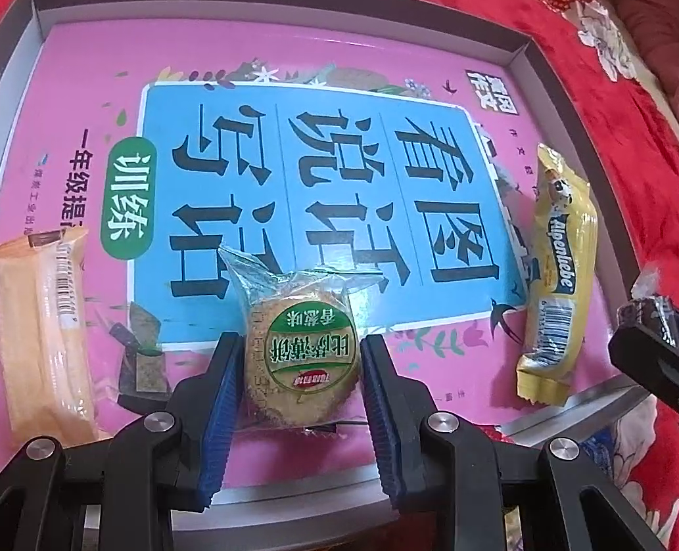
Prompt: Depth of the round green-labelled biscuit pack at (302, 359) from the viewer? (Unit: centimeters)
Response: 10.6 centimeters

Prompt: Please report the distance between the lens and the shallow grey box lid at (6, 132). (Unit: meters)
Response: 0.119 meters

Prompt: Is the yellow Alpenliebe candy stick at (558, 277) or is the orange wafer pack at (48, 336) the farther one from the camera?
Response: The yellow Alpenliebe candy stick

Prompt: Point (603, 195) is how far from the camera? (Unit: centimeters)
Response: 19.0 centimeters

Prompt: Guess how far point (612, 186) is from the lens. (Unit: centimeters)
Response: 18.5 centimeters

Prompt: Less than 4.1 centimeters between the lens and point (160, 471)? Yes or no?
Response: No

